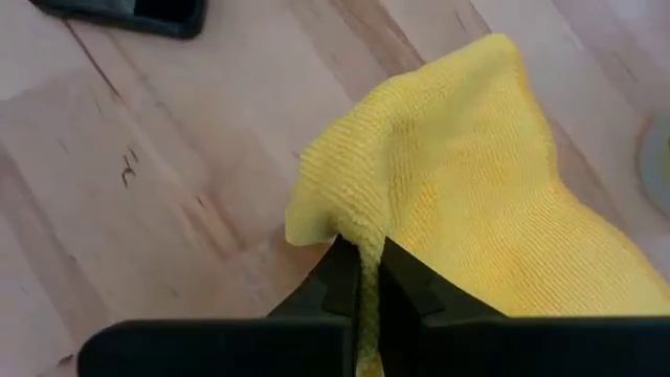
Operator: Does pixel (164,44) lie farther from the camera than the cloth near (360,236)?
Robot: yep
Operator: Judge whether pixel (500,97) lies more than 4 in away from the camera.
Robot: yep
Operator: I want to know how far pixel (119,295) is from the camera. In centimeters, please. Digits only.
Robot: 13.5
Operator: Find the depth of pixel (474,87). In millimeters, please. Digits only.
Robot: 146
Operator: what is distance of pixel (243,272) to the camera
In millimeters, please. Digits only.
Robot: 143
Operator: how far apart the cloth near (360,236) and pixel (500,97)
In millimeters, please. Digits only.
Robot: 111
